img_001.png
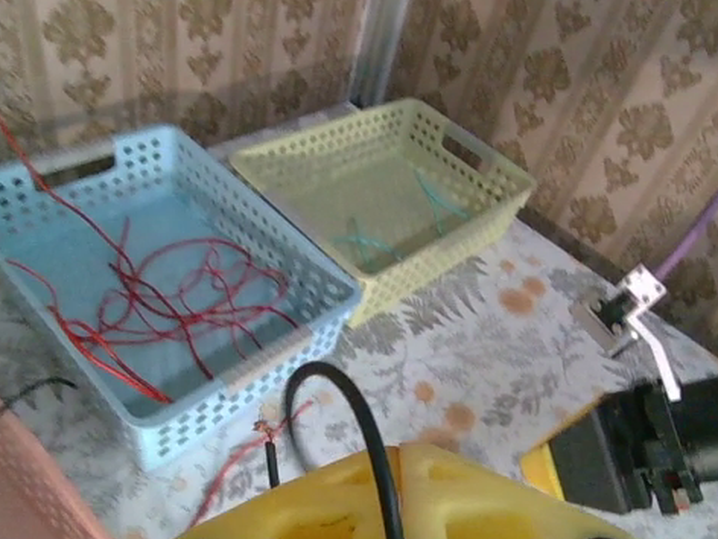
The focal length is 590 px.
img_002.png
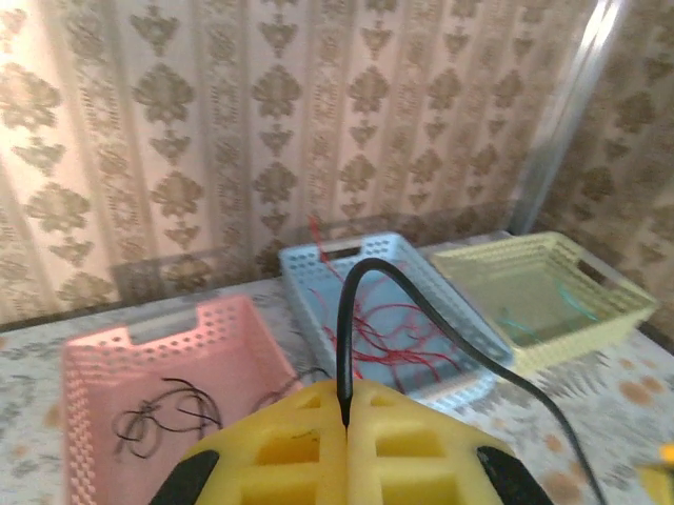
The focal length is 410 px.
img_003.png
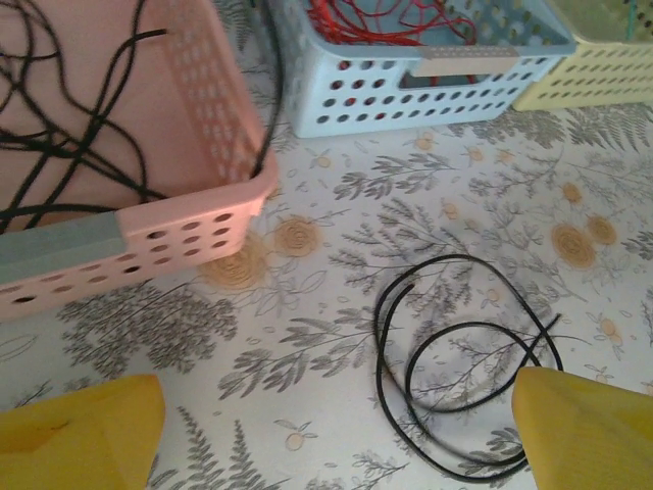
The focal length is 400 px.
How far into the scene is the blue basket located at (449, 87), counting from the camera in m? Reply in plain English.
Along the camera's viewing axis, the blue basket located at (449, 87) is 0.277 meters out.

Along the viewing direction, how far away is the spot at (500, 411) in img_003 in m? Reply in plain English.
The depth of the spot at (500, 411) in img_003 is 0.233 meters.

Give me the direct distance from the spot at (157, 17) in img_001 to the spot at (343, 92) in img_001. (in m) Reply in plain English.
The actual distance between the spot at (157, 17) in img_001 and the spot at (343, 92) in img_001 is close to 0.355 meters.

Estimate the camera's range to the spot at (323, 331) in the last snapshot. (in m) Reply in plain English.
The camera is separated from the spot at (323, 331) in the last snapshot by 0.227 meters.

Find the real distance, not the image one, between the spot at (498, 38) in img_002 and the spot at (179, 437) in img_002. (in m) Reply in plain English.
As the crow flies, the spot at (498, 38) in img_002 to the spot at (179, 437) in img_002 is 0.722 meters.

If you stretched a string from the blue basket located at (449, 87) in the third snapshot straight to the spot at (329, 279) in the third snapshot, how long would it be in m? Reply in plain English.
The 3D distance between the blue basket located at (449, 87) in the third snapshot and the spot at (329, 279) in the third snapshot comes to 0.160 meters.

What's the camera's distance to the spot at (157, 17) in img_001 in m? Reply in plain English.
The depth at the spot at (157, 17) in img_001 is 0.613 meters.

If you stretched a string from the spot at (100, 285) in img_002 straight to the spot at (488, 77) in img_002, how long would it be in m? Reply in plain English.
Measured in 3D, the distance from the spot at (100, 285) in img_002 to the spot at (488, 77) in img_002 is 0.693 meters.

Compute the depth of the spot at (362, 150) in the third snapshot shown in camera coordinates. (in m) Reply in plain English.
The spot at (362, 150) in the third snapshot shown is at a depth of 0.296 meters.

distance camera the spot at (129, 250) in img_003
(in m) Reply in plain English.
The spot at (129, 250) in img_003 appears at a camera distance of 0.172 meters.

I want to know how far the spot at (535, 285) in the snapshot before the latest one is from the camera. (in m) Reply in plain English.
The distance between the camera and the spot at (535, 285) in the snapshot before the latest one comes out to 0.742 meters.

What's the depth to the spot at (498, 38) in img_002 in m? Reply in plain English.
The camera is separated from the spot at (498, 38) in img_002 by 0.649 meters.

